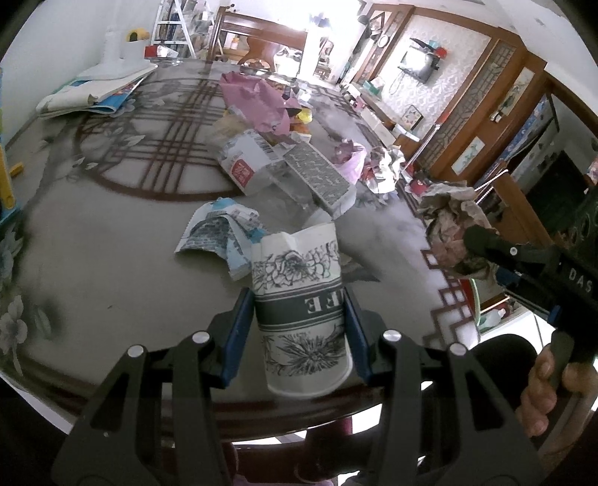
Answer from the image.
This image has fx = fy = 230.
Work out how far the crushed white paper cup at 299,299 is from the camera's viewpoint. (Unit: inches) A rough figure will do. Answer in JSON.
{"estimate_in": 4}

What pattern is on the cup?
Dark flowers and a lettered band

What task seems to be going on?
A gripper is picking up a used paper cup from among scattered trash.

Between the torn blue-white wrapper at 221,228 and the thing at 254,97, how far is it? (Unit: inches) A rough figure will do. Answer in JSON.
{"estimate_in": 7}

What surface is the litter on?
It is on a greyish table with decorative floral and lattice designs.

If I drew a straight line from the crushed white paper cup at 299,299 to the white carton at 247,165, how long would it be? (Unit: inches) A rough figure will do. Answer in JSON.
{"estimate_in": 6}

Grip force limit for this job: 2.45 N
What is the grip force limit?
The grip force limit is 2.45 N.

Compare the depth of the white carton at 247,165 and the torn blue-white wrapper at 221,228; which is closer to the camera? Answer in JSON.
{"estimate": "torn blue-white wrapper"}

